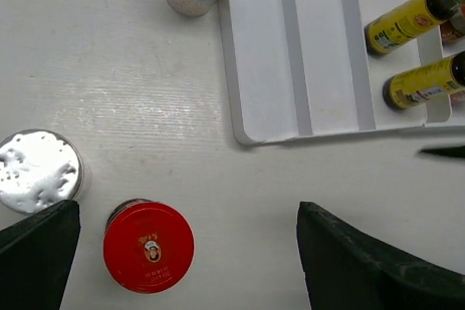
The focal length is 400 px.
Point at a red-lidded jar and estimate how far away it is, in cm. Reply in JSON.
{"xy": [149, 242], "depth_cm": 28.5}
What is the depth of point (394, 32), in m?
0.438
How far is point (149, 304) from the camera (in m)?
0.414
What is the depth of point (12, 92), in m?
0.396
